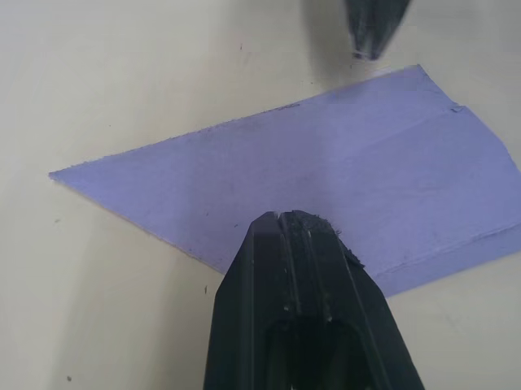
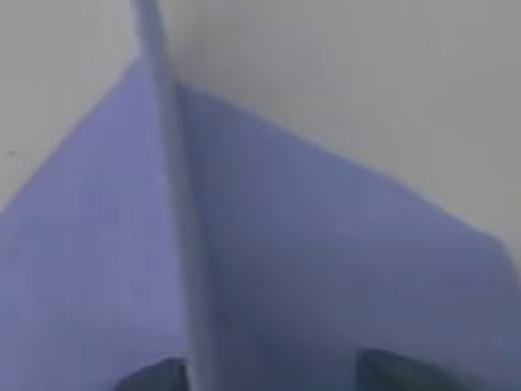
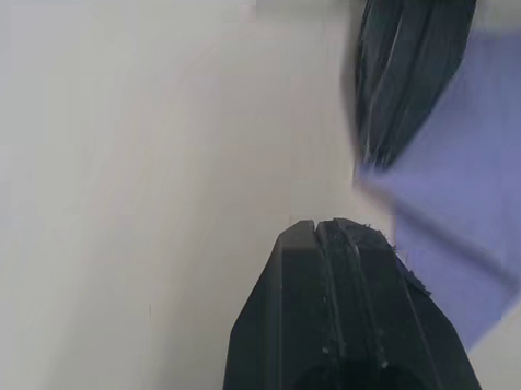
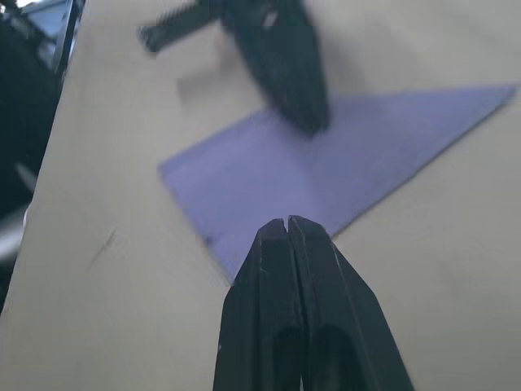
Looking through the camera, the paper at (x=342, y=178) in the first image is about 105 mm away.
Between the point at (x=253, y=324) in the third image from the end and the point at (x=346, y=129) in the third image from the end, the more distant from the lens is the point at (x=346, y=129) in the third image from the end.
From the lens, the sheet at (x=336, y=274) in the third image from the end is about 112 mm away.
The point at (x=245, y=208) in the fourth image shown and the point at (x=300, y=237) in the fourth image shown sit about 56 mm from each other.
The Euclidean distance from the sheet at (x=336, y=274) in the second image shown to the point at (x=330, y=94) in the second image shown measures 33 mm.
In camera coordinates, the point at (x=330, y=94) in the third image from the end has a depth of 130 mm.
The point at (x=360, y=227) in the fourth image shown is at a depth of 118 mm.
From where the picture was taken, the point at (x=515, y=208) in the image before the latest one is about 115 mm away.
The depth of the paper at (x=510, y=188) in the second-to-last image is 118 mm.
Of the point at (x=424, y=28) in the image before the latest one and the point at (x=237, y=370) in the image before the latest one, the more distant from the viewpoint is the point at (x=424, y=28) in the image before the latest one.
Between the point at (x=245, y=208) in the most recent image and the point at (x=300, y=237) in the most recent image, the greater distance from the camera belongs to the point at (x=245, y=208) in the most recent image.
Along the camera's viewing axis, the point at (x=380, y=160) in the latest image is 130 mm out.
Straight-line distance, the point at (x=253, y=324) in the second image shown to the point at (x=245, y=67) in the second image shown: 47 mm.
